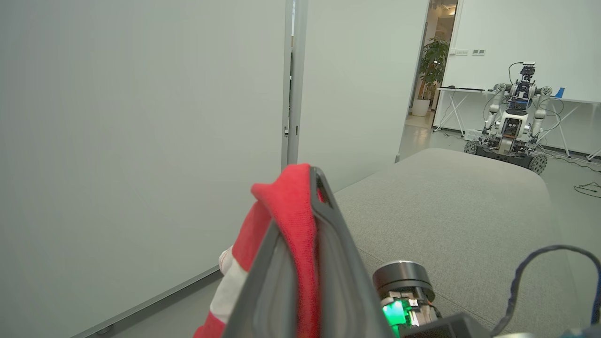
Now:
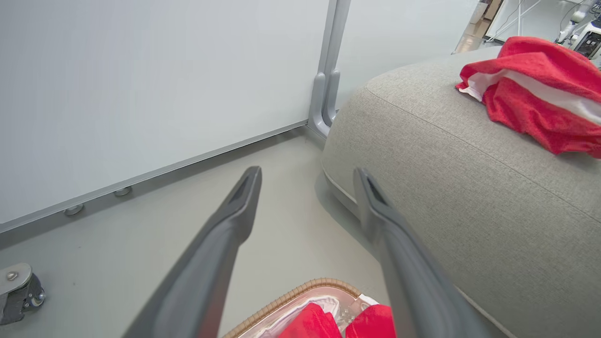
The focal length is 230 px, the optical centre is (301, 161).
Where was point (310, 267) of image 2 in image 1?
out of view
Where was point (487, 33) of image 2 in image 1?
[434, 123]
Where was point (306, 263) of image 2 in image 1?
out of view
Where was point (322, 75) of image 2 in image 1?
hidden
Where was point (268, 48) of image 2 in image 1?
[236, 190]
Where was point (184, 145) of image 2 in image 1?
[165, 278]
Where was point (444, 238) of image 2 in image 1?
out of view
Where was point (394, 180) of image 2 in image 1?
hidden
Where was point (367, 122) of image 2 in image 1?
hidden
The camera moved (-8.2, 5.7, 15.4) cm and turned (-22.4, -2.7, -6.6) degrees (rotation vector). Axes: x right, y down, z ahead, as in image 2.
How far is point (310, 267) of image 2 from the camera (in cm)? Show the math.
Same point in image 1: out of view, so can't triangulate
Depth by eye ~ 48.4 cm
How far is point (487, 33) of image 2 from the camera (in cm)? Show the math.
Same point in image 1: (434, 123)
Lens distortion: too large to triangulate
Depth by eye ~ 316.4 cm
